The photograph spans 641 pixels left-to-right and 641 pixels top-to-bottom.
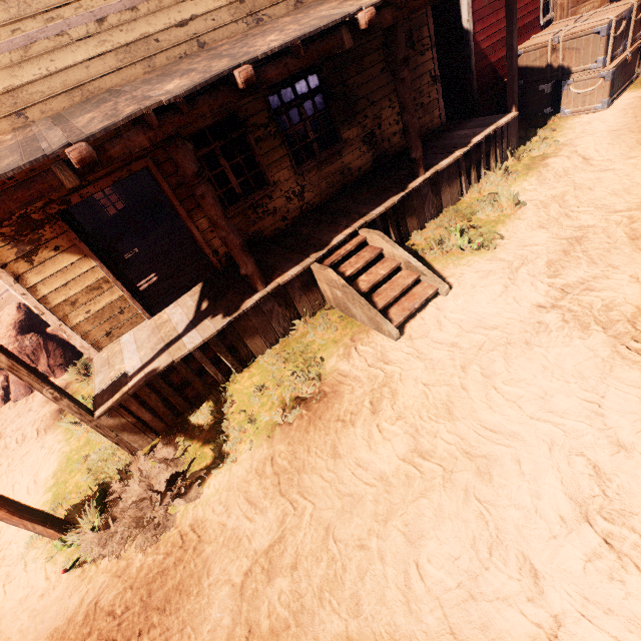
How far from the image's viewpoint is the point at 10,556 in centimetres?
447

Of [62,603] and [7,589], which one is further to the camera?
[7,589]

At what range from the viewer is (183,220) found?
6027mm

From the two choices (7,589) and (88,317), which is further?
(88,317)

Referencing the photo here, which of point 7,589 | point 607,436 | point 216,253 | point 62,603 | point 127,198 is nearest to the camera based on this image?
point 607,436

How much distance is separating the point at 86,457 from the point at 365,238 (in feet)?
19.8

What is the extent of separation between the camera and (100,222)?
1329 cm

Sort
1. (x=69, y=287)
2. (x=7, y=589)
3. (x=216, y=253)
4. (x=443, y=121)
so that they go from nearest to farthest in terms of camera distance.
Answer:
(x=7, y=589) → (x=69, y=287) → (x=216, y=253) → (x=443, y=121)

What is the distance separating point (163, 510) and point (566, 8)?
49.7 ft

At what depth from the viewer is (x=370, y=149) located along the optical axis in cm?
766

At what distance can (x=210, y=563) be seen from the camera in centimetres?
339

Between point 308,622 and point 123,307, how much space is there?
5513 mm

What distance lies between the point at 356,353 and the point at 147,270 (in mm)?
6793

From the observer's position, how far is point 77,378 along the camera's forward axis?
7.43 metres

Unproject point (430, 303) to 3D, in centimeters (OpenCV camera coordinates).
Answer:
(172, -26, 504)

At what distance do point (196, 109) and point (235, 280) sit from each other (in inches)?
111

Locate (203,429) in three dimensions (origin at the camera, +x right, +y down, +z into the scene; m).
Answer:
(-1.78, 1.65, 4.88)

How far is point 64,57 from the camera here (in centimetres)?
446

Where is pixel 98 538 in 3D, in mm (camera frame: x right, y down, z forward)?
(-2574, 2528, 3719)

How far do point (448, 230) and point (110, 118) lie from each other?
17.7 ft

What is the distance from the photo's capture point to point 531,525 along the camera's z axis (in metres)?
2.65

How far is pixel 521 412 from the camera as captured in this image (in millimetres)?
3326

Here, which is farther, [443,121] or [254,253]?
[443,121]
